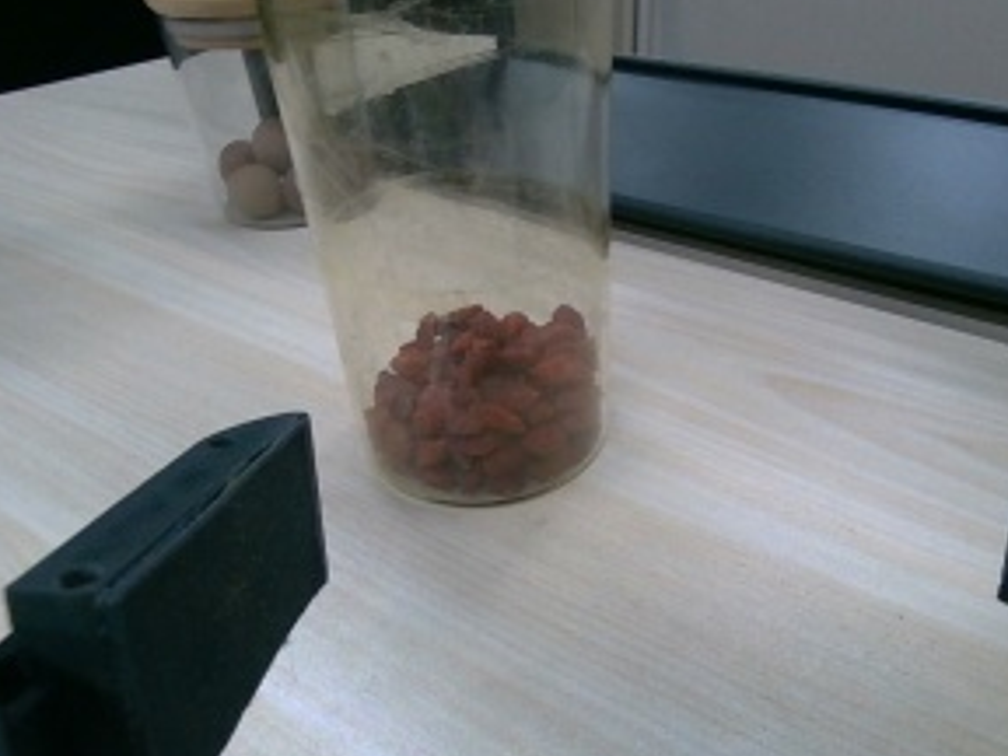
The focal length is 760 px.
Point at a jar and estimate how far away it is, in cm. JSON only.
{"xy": [439, 68], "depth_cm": 13.0}
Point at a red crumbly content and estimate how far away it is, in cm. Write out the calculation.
Location: (484, 411)
Endpoints: (376, 400), (600, 400)
Size in the image = 600 - 376 = 224 px
Real size ~ 5.3 cm
Distance from the camera = focal length * real size / size in the image = 760 * 5.3 / 224 = 18.0 cm
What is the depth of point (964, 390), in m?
0.22
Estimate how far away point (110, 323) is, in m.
0.25
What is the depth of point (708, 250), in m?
0.29
